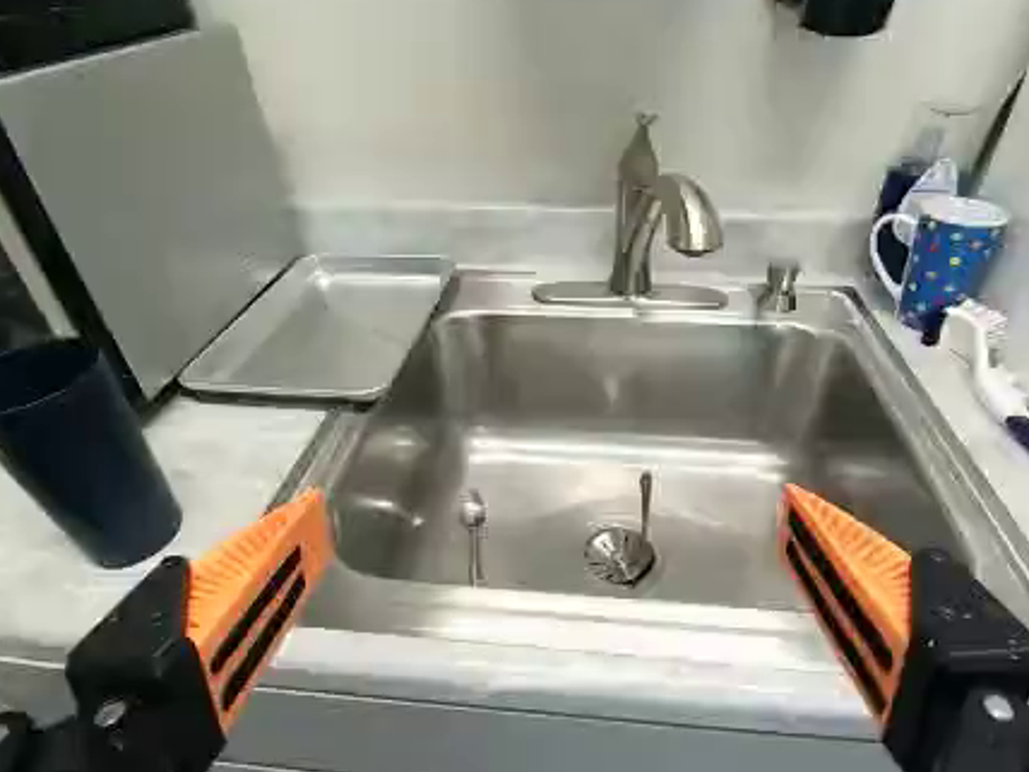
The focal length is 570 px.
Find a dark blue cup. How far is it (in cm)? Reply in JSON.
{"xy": [75, 455], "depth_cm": 38.6}
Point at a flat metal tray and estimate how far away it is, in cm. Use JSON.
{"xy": [318, 333], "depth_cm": 72.6}
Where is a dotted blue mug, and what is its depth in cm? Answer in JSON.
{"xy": [950, 258], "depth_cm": 65.6}
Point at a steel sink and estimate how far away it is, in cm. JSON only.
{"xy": [744, 446], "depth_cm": 80.8}
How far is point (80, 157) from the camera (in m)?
0.48
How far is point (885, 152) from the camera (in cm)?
75.3
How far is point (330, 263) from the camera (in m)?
0.85
